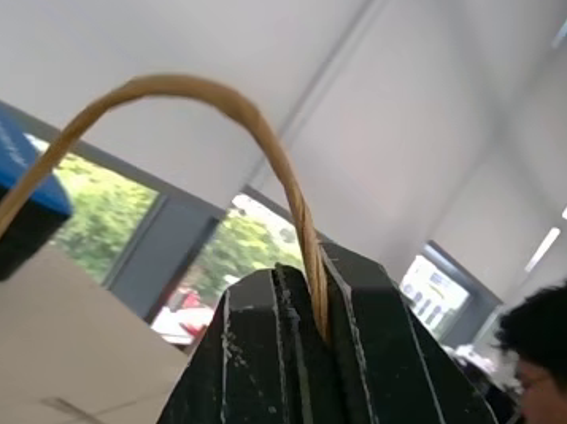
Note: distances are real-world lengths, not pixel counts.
Next, the distance between the spot at pixel (15, 151) and the spot at pixel (451, 377). Answer in a sentence. The Euclidean distance from the spot at pixel (15, 151) to the spot at pixel (451, 377) measures 22 inches.
what depth is the spot at pixel (15, 151) at
Answer in a sentence. The estimated depth of the spot at pixel (15, 151) from the camera is 22 inches.
In this image, which is closer: the spot at pixel (326, 324) or the spot at pixel (51, 204)? Answer in a sentence. Measured from the camera, the closer of the spot at pixel (326, 324) and the spot at pixel (51, 204) is the spot at pixel (326, 324).
What's the distance from my viewpoint to the spot at pixel (27, 235)? Answer in a sentence. The spot at pixel (27, 235) appears at a camera distance of 22 inches.
Looking at this photo, what's the depth of the spot at pixel (84, 404)? Answer in a sentence. The spot at pixel (84, 404) has a depth from the camera of 18 inches.
